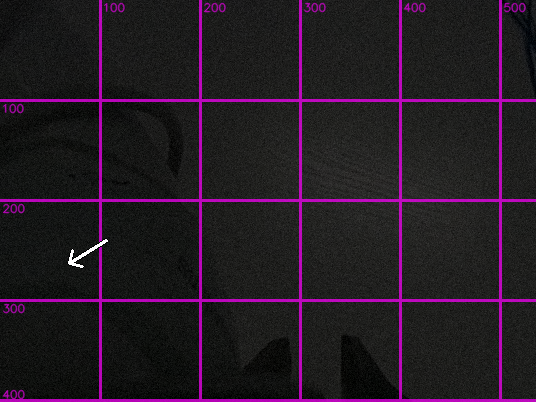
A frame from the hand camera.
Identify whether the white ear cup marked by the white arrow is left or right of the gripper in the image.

left

